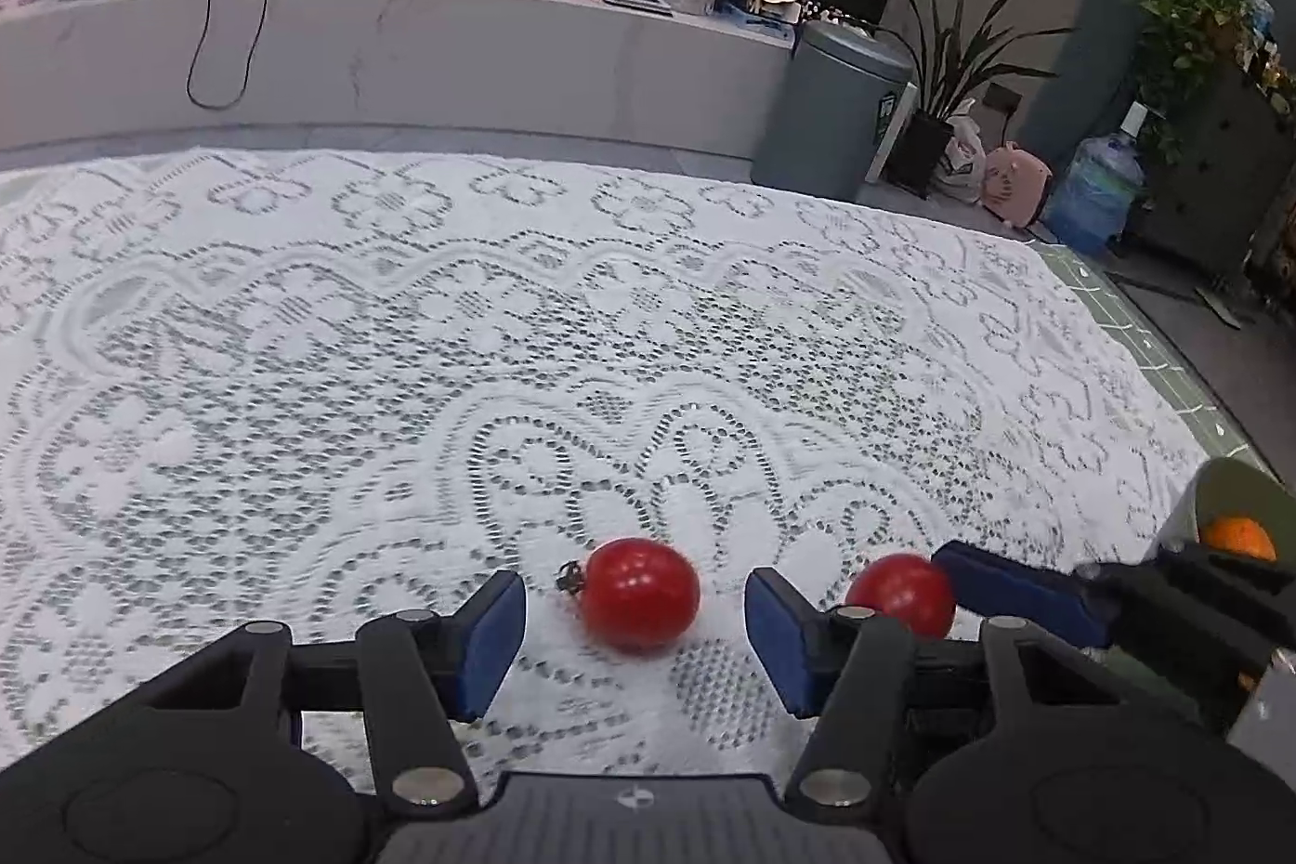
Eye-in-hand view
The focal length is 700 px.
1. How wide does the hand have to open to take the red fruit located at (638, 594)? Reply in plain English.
From the image, the width of the red fruit located at (638, 594) is estimated at 3.2 cm.
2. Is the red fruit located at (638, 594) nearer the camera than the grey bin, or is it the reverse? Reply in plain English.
The red fruit located at (638, 594) and the grey bin differ in depth, and the closer of them is the red fruit.
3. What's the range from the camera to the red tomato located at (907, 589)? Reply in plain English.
In this image, the depth of the red tomato located at (907, 589) is roughly 16.5 cm.
